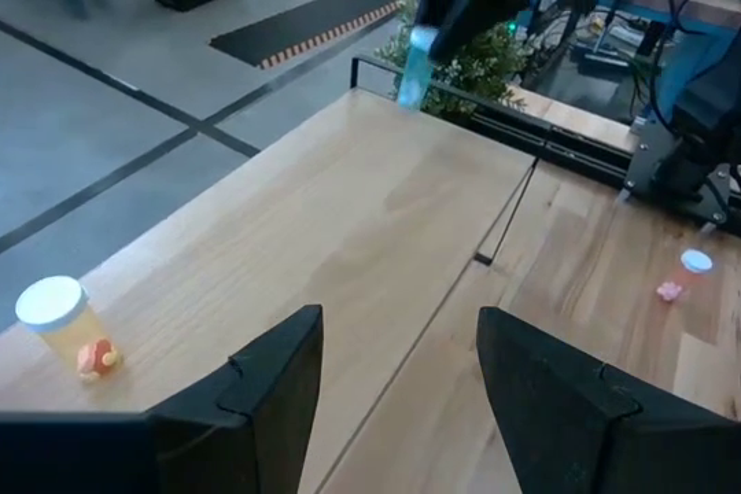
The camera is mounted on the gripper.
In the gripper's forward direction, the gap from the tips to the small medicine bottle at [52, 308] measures 8 centimetres.
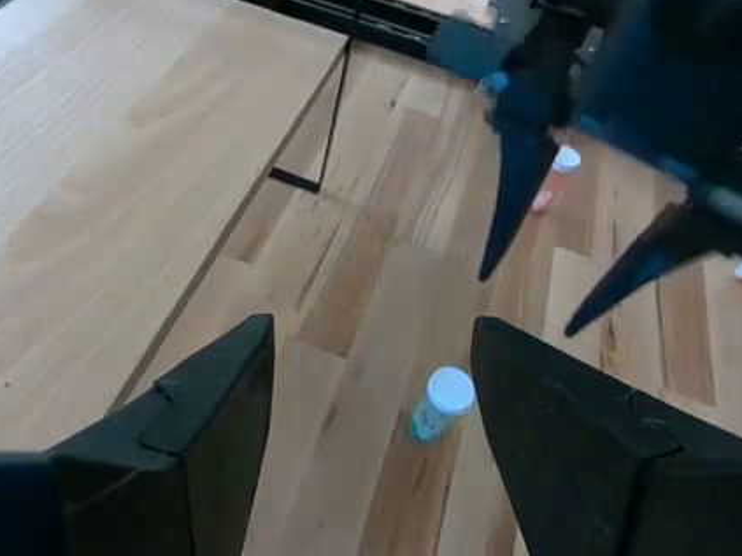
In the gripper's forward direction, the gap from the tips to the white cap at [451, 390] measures 18 centimetres.
